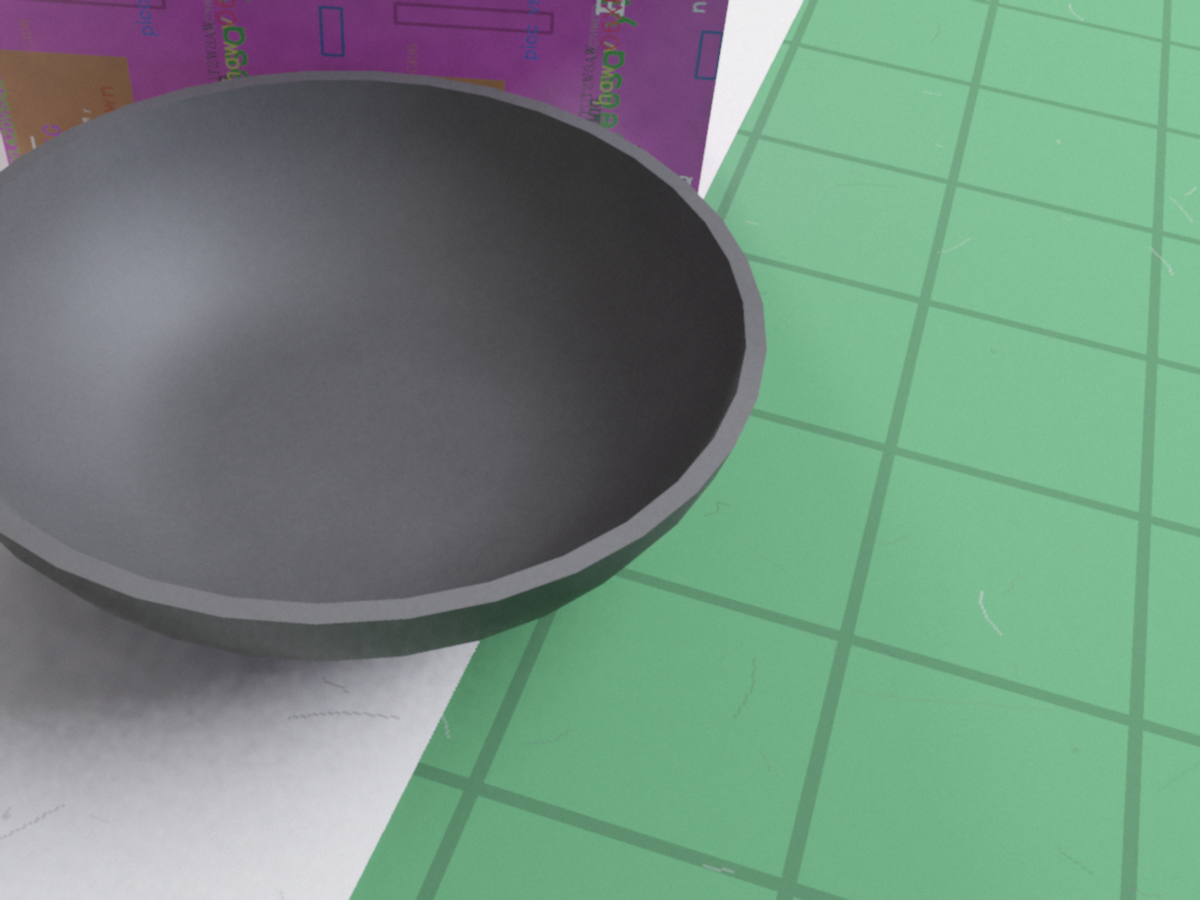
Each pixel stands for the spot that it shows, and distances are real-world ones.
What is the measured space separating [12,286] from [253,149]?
0.049 meters

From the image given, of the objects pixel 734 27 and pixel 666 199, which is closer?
pixel 666 199

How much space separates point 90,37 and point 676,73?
0.103 m

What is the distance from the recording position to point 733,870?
187 mm

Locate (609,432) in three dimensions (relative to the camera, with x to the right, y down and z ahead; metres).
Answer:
(0.002, -0.003, 0.230)

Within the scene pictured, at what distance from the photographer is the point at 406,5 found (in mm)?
248

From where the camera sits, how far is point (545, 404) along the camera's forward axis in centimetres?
24.0

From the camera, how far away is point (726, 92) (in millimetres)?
324

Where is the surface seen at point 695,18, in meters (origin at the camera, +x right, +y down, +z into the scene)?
(0.017, -0.075, 0.251)

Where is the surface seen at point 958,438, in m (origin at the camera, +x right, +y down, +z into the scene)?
(0.062, -0.002, 0.250)

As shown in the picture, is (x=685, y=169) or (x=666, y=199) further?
(x=685, y=169)

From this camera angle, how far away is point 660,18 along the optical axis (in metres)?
0.251

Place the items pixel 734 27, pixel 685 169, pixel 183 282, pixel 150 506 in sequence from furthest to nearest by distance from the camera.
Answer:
pixel 734 27
pixel 685 169
pixel 183 282
pixel 150 506

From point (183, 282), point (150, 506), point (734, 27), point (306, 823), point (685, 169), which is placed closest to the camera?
point (306, 823)

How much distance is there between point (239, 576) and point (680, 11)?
4.82 inches

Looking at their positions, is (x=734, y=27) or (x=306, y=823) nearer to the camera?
(x=306, y=823)

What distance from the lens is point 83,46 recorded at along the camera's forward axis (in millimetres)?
252

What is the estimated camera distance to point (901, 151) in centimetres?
31.3

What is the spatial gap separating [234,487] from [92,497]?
0.021 meters

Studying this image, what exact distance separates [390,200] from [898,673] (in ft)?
0.392

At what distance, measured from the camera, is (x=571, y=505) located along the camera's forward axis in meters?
0.221

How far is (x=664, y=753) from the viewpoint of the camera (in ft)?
0.653
